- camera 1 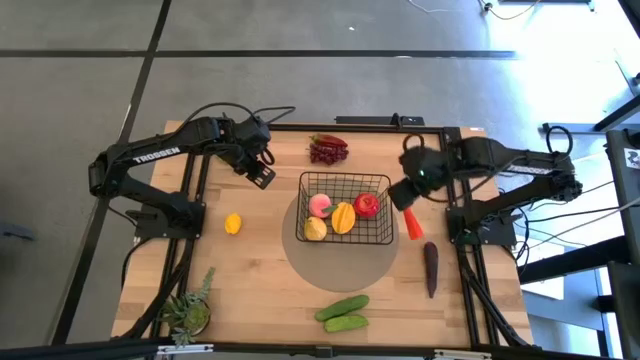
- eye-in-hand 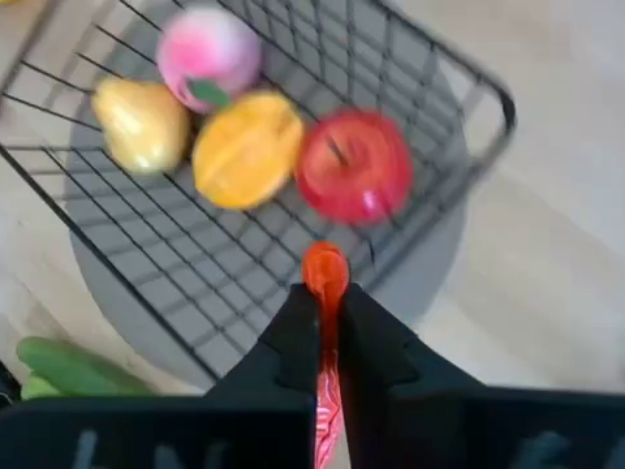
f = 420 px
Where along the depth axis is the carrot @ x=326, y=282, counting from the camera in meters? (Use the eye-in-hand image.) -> 0.096 meters.
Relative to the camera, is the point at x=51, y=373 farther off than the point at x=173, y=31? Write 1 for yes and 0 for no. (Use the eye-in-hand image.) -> 1
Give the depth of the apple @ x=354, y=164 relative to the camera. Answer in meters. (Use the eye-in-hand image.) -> 0.278 meters.
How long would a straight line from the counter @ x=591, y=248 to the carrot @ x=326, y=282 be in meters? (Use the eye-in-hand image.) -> 0.291 meters.
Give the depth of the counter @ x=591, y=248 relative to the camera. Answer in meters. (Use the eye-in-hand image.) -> 0.313 meters.
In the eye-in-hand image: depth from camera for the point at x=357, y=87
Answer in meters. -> 0.348 meters.
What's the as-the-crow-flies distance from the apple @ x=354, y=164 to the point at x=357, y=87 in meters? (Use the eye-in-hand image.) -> 0.103 meters.
